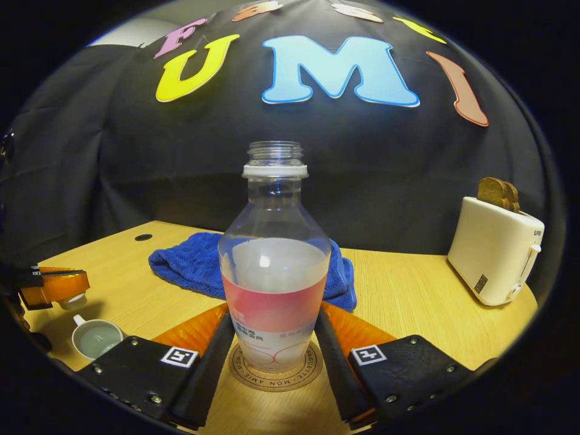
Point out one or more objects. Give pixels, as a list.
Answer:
- white toaster [495,251]
- uncapped water bottle [274,284]
- round coaster [274,377]
- white teapot lid [73,300]

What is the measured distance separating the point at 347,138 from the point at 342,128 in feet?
0.083

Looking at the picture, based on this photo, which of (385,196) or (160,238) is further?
(160,238)

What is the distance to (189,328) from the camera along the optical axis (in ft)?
0.288

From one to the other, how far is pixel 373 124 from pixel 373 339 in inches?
16.02

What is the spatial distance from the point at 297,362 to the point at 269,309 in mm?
97

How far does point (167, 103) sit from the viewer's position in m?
0.433

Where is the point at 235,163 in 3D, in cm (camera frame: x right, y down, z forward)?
(-12.8, -14.7, 43.7)

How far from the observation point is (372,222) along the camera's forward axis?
1.302 ft

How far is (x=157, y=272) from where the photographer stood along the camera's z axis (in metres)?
0.273

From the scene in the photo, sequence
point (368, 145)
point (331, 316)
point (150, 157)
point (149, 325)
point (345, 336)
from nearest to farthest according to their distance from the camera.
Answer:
1. point (345, 336)
2. point (331, 316)
3. point (149, 325)
4. point (368, 145)
5. point (150, 157)

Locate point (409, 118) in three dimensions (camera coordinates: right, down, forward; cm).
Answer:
(26.1, -23.9, 30.8)

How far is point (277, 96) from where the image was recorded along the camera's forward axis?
0.362 m

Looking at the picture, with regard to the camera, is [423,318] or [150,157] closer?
[423,318]

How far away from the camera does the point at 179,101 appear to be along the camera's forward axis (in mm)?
423

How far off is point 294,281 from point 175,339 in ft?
0.254

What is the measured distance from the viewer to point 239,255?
0.279ft

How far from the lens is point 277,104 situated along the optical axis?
1.209 ft
